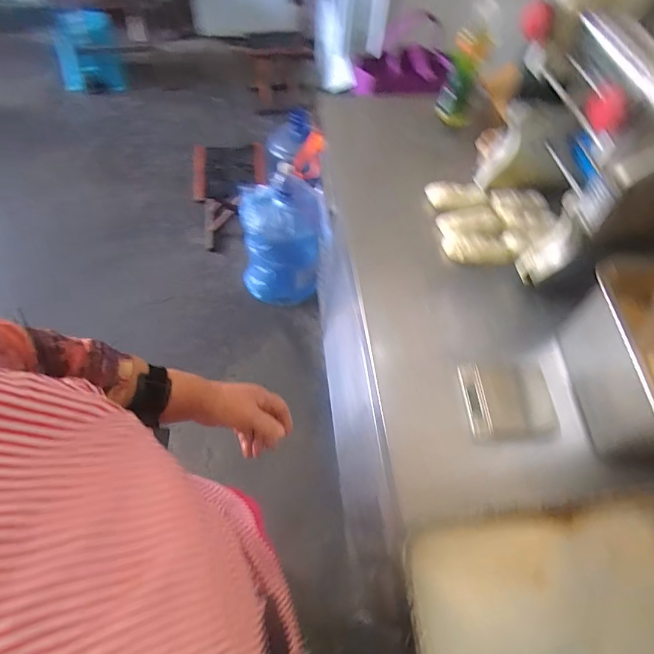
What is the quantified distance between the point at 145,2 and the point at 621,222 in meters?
1.98

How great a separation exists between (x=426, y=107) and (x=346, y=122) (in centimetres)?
26.3

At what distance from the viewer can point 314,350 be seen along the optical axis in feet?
4.71

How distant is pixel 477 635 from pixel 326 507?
858 mm

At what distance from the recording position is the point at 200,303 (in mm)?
1561

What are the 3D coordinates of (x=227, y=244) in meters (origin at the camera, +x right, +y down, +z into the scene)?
(-0.409, -0.338, 1.669)

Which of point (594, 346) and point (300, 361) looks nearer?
point (594, 346)

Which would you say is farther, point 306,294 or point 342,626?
point 306,294

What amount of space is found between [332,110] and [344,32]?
3.999 feet

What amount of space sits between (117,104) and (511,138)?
1979 millimetres

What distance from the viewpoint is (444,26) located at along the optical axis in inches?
40.06

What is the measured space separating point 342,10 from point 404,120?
1.32 metres

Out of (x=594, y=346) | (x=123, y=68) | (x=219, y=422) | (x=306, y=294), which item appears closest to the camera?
(x=219, y=422)

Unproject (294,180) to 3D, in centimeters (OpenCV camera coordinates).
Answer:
(-10.2, -45.6, 126.9)

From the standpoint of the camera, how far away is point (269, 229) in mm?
1343

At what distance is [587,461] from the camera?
0.56 m

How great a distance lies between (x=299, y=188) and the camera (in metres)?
1.26

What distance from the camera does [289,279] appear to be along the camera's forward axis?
1.49 metres

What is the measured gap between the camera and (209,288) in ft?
5.19

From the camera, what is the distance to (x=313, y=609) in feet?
3.77

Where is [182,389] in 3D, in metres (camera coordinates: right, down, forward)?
(-0.163, 0.070, 0.459)

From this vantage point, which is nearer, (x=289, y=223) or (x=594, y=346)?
(x=594, y=346)

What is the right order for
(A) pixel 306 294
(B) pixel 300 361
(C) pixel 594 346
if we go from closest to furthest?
(C) pixel 594 346
(B) pixel 300 361
(A) pixel 306 294
